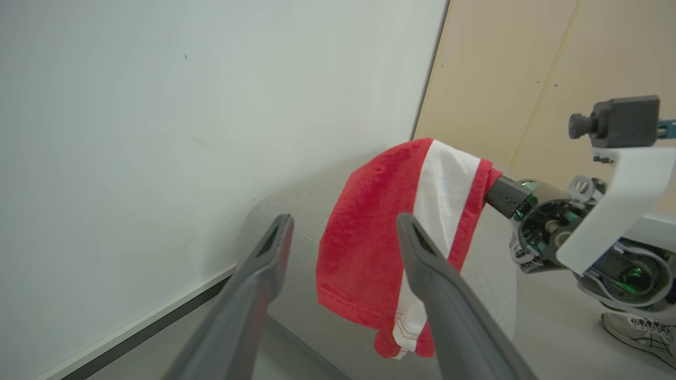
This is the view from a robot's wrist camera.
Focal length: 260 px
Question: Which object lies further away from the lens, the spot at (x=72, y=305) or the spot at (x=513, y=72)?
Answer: The spot at (x=513, y=72)

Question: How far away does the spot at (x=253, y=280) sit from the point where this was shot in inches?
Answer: 3.0 in

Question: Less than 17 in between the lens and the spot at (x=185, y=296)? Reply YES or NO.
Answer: NO

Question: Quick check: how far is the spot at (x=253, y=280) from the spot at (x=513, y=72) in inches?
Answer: 65.7 in

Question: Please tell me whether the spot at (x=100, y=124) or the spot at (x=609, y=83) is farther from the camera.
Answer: The spot at (x=609, y=83)

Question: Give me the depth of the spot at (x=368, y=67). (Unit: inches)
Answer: 39.0 in

